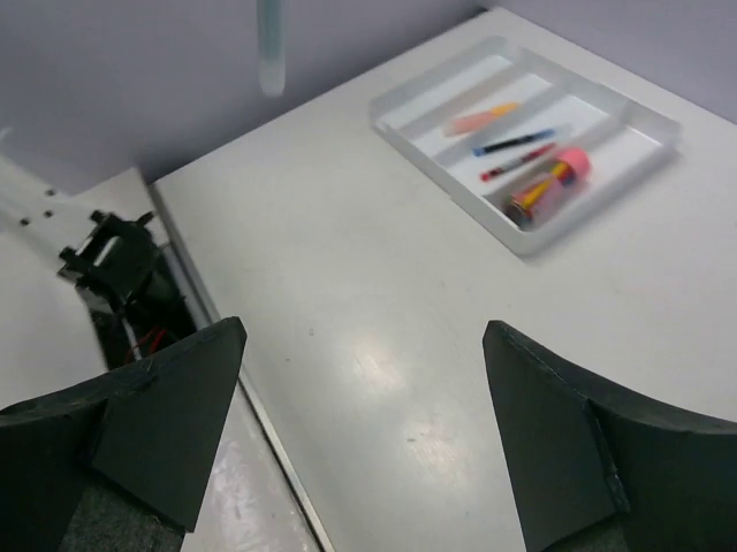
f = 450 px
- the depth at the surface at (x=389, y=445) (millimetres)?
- 431 millimetres.
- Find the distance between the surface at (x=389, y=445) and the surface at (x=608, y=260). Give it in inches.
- 12 inches.
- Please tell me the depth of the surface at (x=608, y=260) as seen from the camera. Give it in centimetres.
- 51 centimetres.
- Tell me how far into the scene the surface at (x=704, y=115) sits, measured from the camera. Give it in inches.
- 24 inches.
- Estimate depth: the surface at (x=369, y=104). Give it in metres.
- 0.68 metres.
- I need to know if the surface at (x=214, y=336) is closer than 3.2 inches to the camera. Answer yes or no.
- No.
